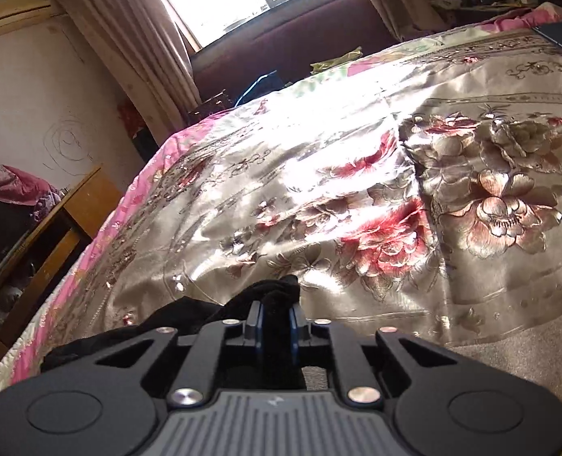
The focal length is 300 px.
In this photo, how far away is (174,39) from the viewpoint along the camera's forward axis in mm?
1829

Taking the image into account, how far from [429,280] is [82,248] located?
143.5cm

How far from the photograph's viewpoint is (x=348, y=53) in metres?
1.562

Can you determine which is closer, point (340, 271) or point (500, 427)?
point (500, 427)

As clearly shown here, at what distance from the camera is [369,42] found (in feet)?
5.326

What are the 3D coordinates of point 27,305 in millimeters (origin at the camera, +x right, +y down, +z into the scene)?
(-1011, 303, 858)

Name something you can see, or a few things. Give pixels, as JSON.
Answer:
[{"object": "black pants", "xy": [274, 288]}]

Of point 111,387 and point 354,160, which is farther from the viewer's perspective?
point 354,160

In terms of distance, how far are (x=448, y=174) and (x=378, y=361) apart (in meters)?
0.260

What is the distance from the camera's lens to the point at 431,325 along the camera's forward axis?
0.175 metres

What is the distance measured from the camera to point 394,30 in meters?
1.476

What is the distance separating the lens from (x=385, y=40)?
158.0 centimetres

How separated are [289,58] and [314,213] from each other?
183.0 cm

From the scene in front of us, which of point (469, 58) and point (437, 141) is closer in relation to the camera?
point (437, 141)

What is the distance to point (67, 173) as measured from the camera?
5.450ft

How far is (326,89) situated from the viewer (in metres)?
0.738

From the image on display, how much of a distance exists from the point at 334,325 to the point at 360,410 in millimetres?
46

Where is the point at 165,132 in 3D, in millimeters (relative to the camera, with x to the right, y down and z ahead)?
(-884, -741, 2130)
